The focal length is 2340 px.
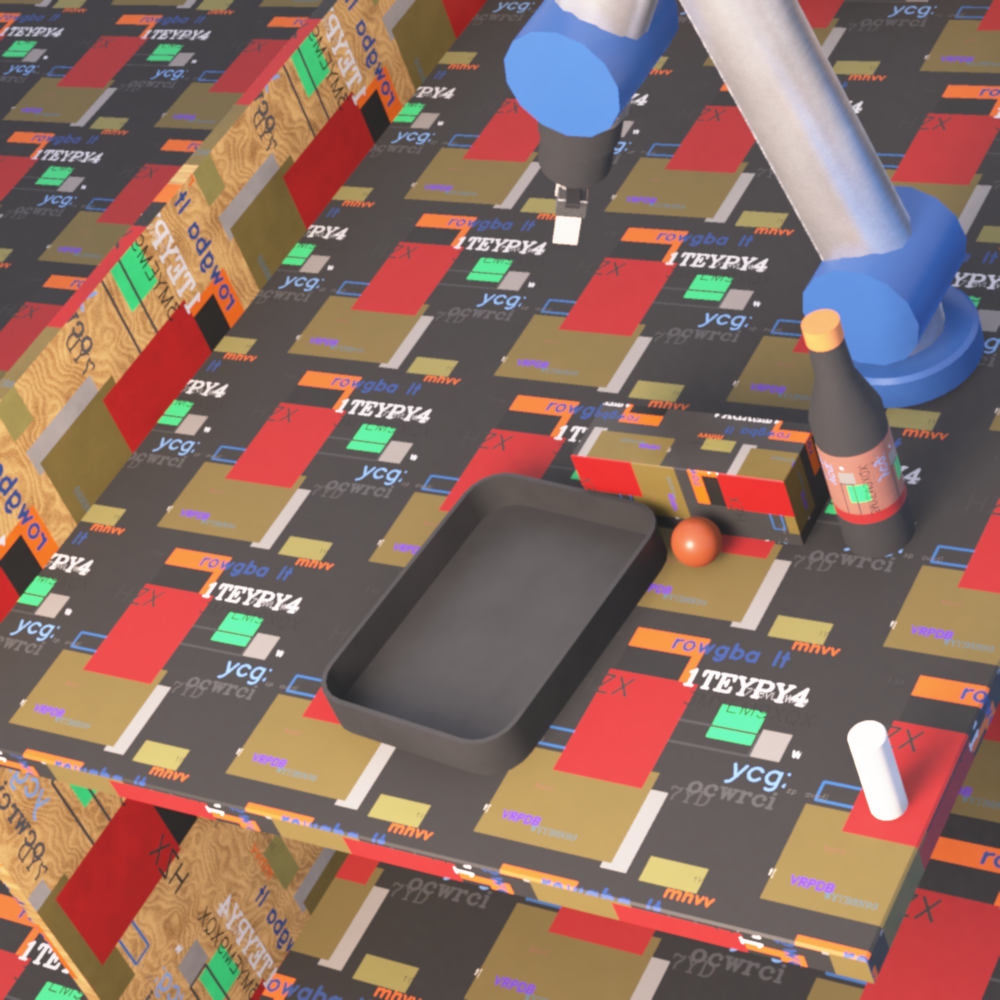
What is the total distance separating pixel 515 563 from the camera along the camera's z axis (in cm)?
204.8

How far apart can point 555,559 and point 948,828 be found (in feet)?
2.336

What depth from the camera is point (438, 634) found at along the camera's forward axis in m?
2.013

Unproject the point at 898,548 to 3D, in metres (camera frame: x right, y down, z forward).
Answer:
(0.327, 0.040, 1.918)

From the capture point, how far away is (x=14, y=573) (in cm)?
222.3

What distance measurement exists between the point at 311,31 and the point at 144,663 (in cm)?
77.1

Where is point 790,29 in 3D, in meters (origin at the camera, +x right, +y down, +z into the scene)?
(0.232, -0.376, 1.867)

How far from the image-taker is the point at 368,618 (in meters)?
2.000

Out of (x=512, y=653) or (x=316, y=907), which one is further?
(x=316, y=907)

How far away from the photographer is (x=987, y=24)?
2.425m

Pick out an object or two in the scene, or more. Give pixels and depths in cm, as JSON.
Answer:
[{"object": "cylinder", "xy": [878, 770], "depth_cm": 168.7}, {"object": "ball", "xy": [696, 541], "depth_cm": 194.9}]

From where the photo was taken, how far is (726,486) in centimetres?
194.7

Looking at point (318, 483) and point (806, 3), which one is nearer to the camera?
point (318, 483)

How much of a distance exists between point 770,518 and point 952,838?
701 mm

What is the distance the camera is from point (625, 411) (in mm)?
2035

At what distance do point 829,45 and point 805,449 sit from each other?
71.2 cm

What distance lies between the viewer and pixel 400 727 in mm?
1903

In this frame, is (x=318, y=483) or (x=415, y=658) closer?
(x=415, y=658)
